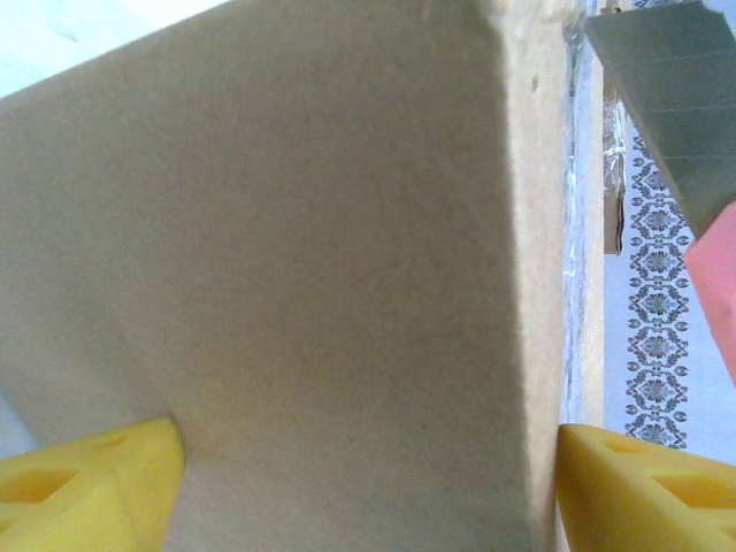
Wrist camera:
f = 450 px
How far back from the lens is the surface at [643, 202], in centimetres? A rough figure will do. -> roughly 66cm
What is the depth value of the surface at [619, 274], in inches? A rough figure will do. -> roughly 26in
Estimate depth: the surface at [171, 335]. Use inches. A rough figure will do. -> roughly 3in
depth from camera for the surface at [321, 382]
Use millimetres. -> roughly 73mm
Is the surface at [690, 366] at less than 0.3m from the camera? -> no
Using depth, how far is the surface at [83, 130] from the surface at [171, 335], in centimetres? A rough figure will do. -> roughly 4cm
